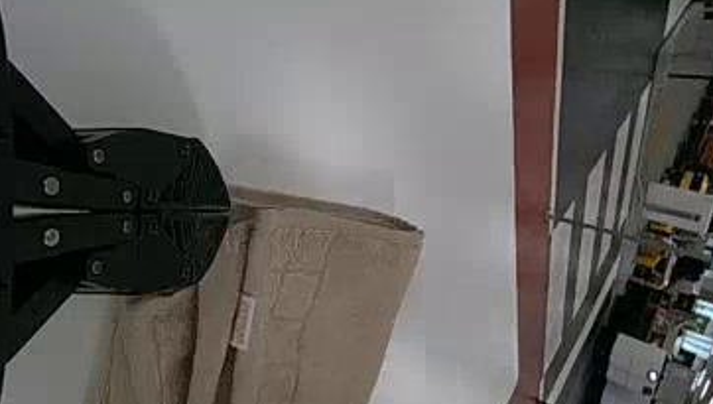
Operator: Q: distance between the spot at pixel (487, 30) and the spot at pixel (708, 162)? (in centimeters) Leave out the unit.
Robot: 931
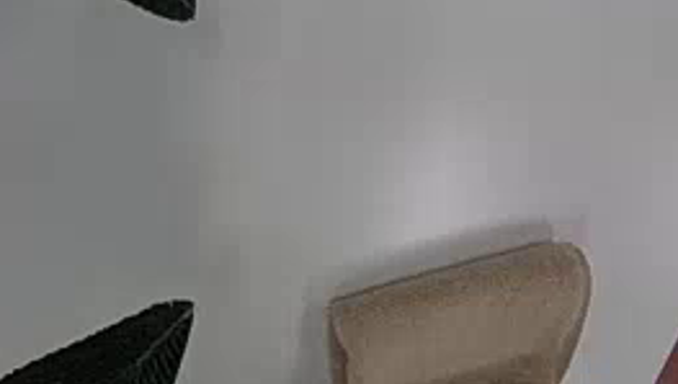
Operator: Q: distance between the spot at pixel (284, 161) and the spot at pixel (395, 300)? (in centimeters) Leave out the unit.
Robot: 11
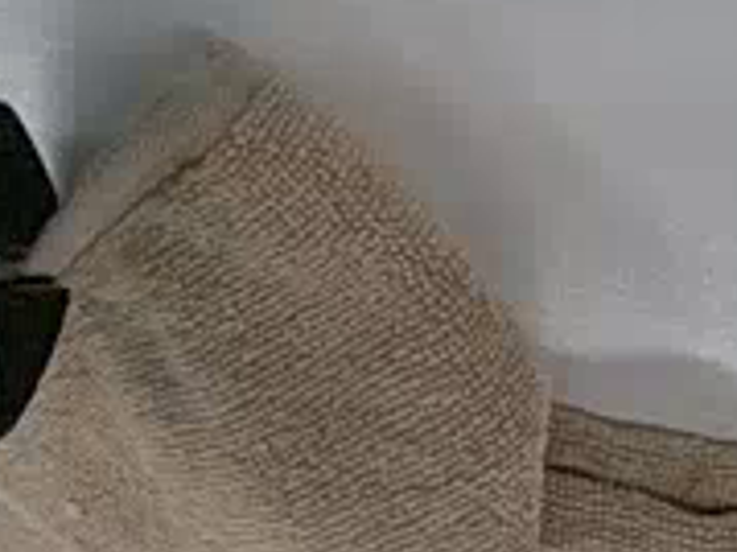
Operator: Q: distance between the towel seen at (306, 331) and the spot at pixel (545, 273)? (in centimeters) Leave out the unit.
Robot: 5
